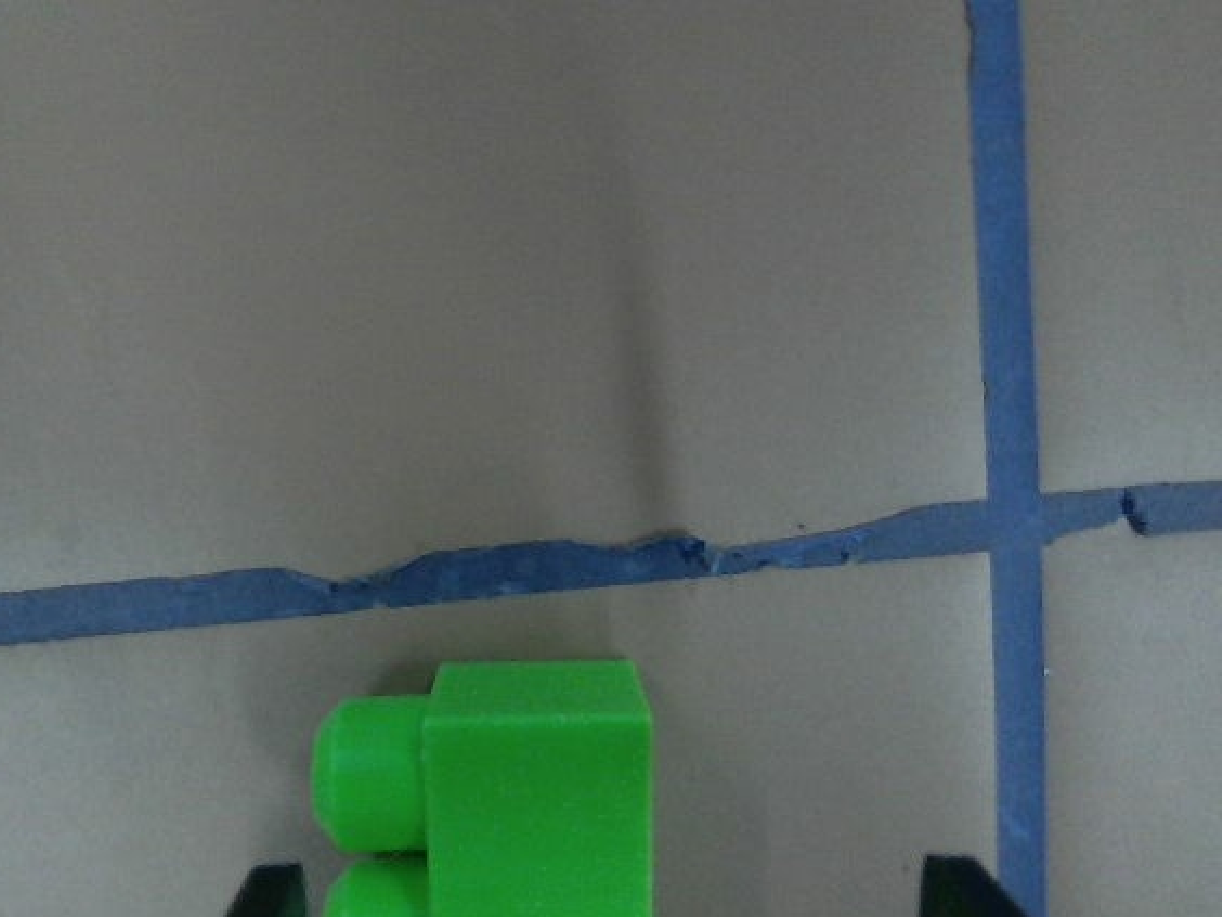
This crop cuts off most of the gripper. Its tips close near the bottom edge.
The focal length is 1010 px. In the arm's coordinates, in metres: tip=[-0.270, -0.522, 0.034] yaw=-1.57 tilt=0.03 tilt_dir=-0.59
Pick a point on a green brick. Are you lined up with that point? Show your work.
Green brick: at (523, 846)
Where the gripper would land: (603, 864)
Offset right in the image ≈ -0.014 m
Offset up in the image ≈ 0.004 m
Image right, in the arm's axes = (cos(yaw), sin(yaw)) = (cos(-1.57), sin(-1.57)) = (0.001, -1.000)
Image up, in the arm's axes = (-sin(yaw), cos(yaw)) = (1.000, 0.001)
Move = offset right × image right + offset up × image up = -0.014 × (0.001, -1.000) + 0.004 × (1.000, 0.001) = (0.004, 0.014) m
Target = tip + move = (-0.270, -0.522) + (0.004, 0.014) = (-0.266, -0.508) m
Length of the move = √(0.004² + 0.014²) = 0.015 m
Lined up (within 0.02 m)? 0.015 < 0.02, so yes
